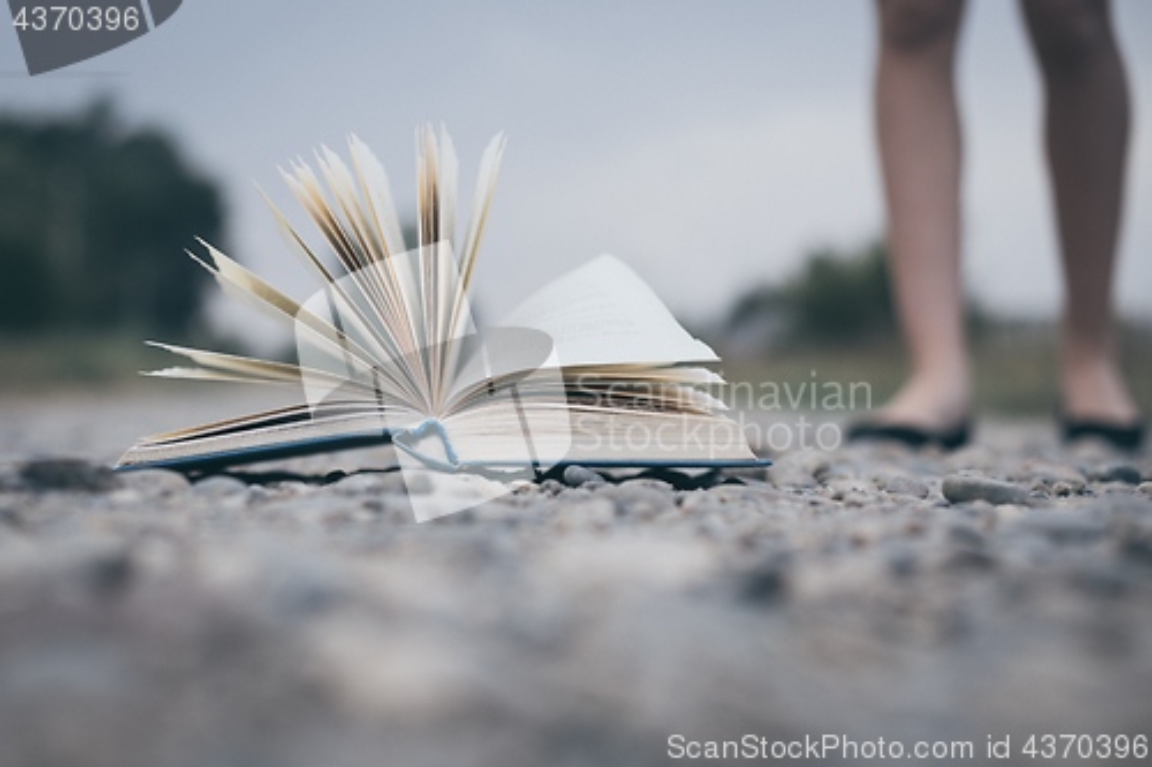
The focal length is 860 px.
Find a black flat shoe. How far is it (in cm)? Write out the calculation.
Pixel: (911, 434)
Endpoints: (849, 431), (971, 436)
Size in the image = √((971 − 849)² + (436 − 431)²) = 122 px
Real size ≈ 10.1 cm
Depth = focal length × real size / size in the image = 860 × 10.1 / 122 = 71.2 cm
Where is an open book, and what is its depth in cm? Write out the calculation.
Pixel: (441, 358)
Endpoints: (155, 344), (722, 404)
Size in the image = √((722 − 155)² + (404 − 344)²) = 570 px
Real size ≈ 27.2 cm
Depth = focal length × real size / size in the image = 860 × 27.2 / 570 = 41.0 cm
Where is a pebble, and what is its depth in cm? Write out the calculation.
Pixel: (67, 475)
Endpoints: (19, 473), (118, 480)
Size in the image = √((118 − 19)² + (480 − 473)²) = 99 px
Real size ≈ 4.5 cm
Depth = focal length × real size / size in the image = 860 × 4.5 / 99 = 39.1 cm
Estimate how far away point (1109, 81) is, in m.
0.749
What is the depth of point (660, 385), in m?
0.416
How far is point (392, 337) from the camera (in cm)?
40.5
